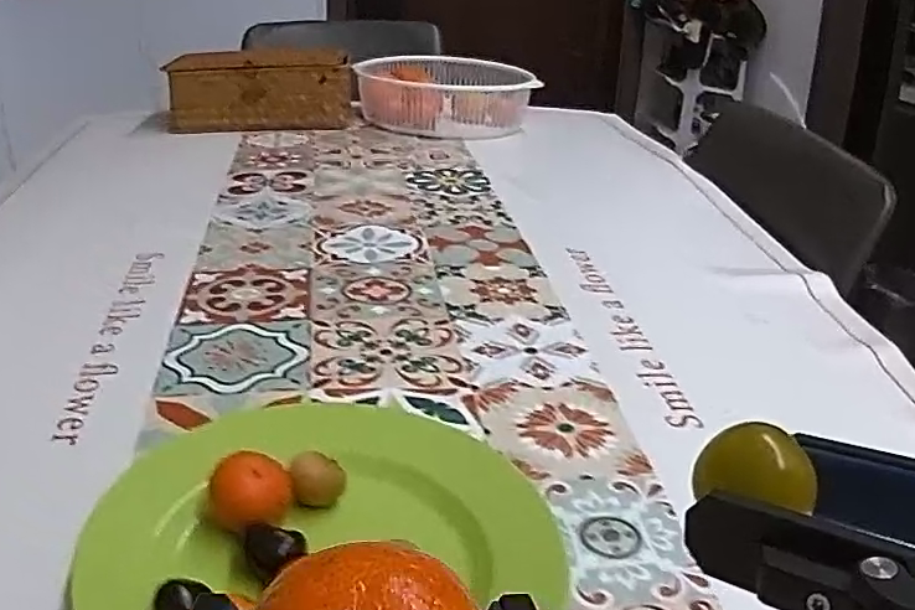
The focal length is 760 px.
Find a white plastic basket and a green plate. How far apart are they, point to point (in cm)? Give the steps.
White plastic basket: pixel (422, 94), depth ≈ 92.1 cm
Green plate: pixel (429, 486), depth ≈ 38.0 cm
Difference across the image ≈ 45.5 cm
Depth difference = 92.1 − 38.0 = 54.1 cm
Total distance = √(difference across the image² + depth difference²) = √(45.5² + 54.1²) = 70.7 cm
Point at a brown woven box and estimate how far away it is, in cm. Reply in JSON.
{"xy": [263, 89], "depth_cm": 96.3}
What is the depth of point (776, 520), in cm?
12.8
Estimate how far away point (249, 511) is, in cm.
33.9
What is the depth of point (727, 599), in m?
0.328
